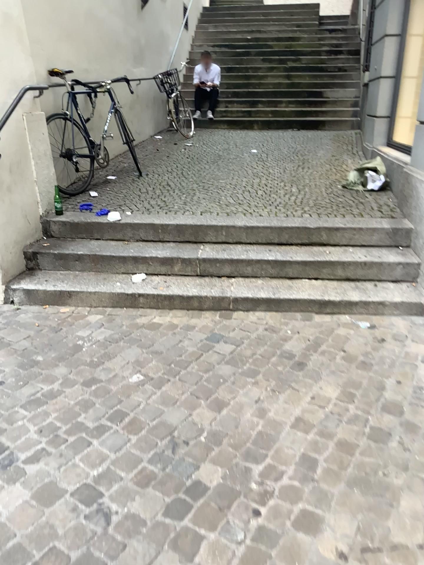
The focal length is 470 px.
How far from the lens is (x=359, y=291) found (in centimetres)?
295

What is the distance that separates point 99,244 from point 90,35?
235cm

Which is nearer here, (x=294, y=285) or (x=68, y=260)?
(x=294, y=285)

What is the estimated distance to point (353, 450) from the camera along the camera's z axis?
5.94 ft

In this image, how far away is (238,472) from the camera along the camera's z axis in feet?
5.62

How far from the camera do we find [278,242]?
3346 mm

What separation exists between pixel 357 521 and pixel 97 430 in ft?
3.42

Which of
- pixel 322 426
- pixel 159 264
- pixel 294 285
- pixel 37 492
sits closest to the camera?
pixel 37 492

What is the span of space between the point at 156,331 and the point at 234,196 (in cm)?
186

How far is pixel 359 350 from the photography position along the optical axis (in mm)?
2502

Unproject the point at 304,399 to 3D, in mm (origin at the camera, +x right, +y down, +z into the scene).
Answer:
(423, 557, 2105)

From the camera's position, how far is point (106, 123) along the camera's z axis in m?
4.67

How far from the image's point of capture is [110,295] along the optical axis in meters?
3.06

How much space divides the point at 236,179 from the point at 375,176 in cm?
132

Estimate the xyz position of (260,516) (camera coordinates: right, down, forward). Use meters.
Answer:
(0.16, 0.79, 1.54)

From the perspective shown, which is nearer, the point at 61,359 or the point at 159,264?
the point at 61,359

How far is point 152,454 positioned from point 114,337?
98 centimetres

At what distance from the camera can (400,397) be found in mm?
2135

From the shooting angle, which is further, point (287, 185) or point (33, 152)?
point (287, 185)

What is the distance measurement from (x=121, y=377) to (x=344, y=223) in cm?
200

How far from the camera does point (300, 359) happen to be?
2430 mm

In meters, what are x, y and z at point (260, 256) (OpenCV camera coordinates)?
(0.33, -0.14, 3.15)

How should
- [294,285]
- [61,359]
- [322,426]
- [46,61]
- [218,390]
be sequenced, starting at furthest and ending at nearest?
[46,61], [294,285], [61,359], [218,390], [322,426]
